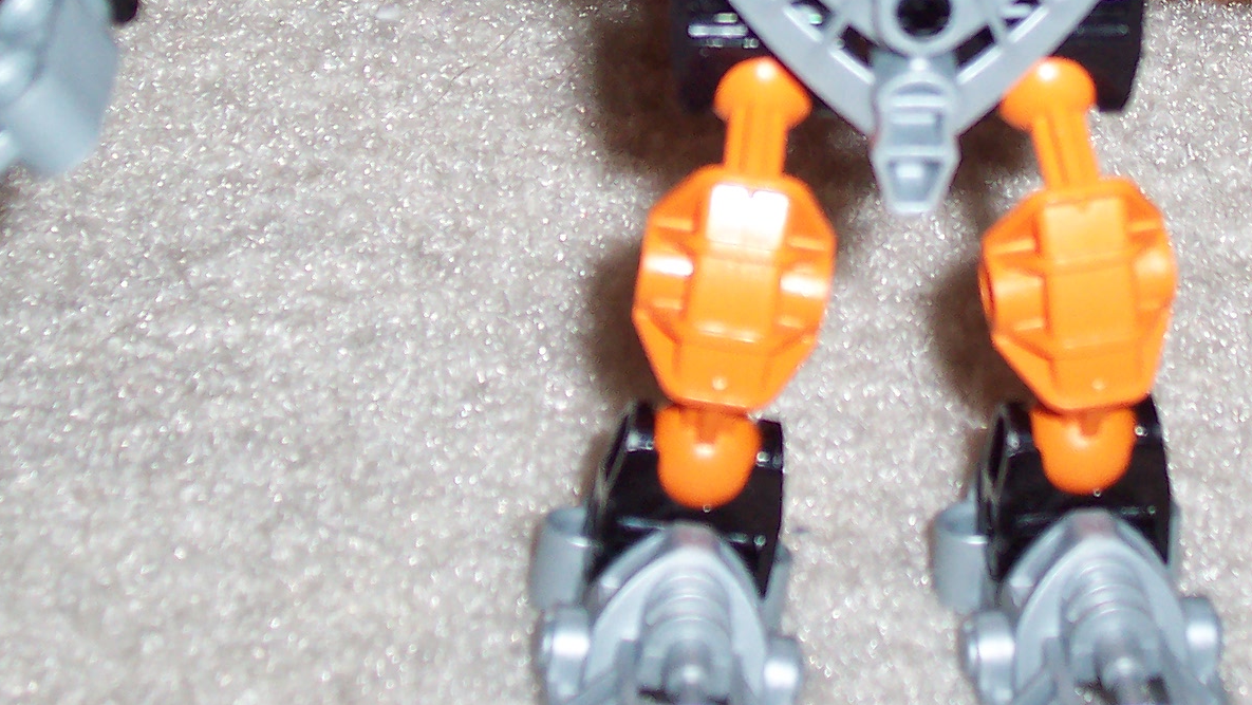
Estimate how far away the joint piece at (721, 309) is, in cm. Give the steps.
Edges: (769, 57), (693, 507)
True span ≈ 4.6 cm
Span in pixels = √((769 - 693)² + (507 - 57)²) = 456 px
Focal length ≈ 3530 px
Depth = focal length · true span / span in pixels = 3530 · 4.6 / 456 = 35.6 cm
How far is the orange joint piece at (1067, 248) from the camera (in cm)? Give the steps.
Edges: (1018, 82), (1127, 464)
True span ≈ 4.0 cm
Span in pixels = √((1127 - 1018)² + (464 - 82)²) = 397 px
Depth = focal length · true span / span in pixels = 3530 · 4.0 / 397 = 35.6 cm
